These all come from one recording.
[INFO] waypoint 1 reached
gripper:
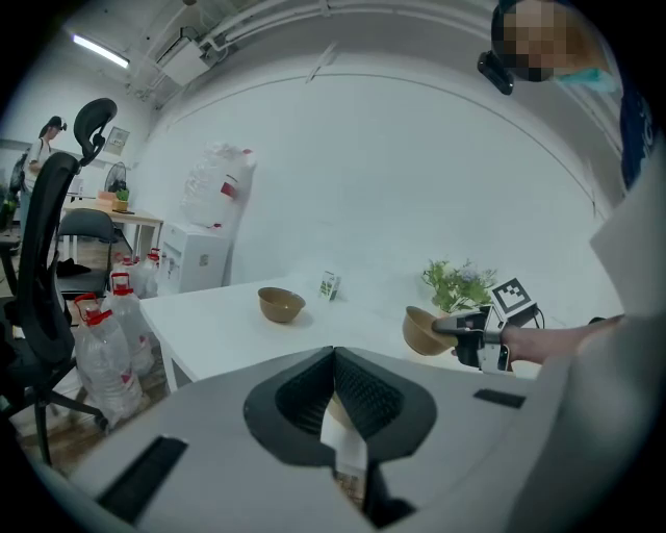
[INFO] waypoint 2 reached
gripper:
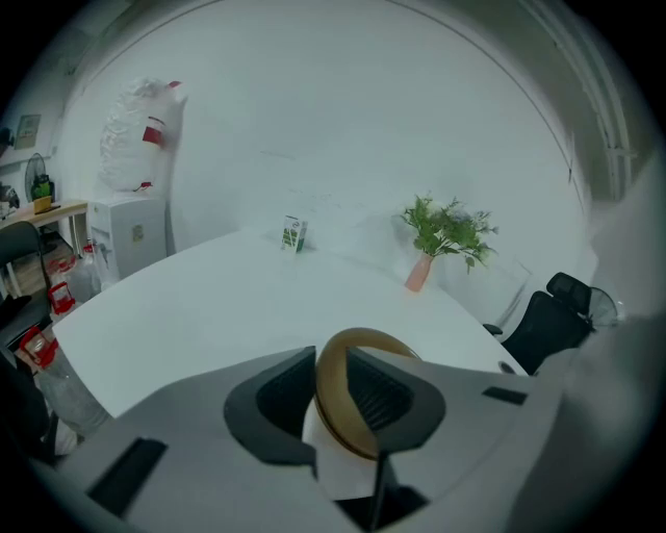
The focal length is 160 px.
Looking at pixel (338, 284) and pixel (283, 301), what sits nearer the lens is pixel (283, 301).
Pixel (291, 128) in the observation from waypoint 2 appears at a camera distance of 430 mm.
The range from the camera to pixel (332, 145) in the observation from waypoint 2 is 457 mm.
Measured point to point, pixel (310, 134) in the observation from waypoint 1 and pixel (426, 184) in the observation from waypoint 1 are 681 mm apart.
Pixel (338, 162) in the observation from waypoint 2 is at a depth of 482 mm.
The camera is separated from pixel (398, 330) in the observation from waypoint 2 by 281 mm.
